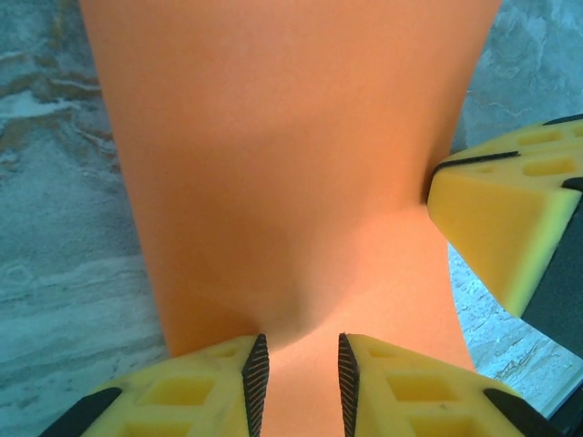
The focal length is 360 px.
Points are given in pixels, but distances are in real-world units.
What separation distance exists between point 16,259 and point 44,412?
0.106 ft

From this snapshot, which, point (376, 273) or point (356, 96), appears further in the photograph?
point (376, 273)

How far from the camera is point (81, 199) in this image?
0.061 meters

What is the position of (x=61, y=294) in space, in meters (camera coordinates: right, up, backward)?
(-0.042, -0.014, -0.064)

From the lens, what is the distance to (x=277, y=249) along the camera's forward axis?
84mm

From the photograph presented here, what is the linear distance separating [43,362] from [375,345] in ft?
0.219

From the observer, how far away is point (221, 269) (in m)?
0.077

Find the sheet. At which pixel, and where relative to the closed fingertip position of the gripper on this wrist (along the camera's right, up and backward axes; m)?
(283, 164), offset (-0.004, 0.047, 0.016)

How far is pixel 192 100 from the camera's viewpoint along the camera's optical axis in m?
0.063

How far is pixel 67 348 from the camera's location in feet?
0.221

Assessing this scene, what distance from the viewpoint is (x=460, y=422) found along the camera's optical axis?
0.185ft

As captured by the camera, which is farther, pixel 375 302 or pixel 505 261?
pixel 375 302

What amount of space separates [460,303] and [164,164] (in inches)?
5.05

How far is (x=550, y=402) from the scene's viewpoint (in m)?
0.266

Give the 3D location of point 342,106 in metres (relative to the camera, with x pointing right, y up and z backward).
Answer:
(0.011, 0.025, -0.080)

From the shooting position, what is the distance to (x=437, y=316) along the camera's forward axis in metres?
0.137

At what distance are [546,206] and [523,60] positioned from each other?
72 mm

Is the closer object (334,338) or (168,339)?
(168,339)
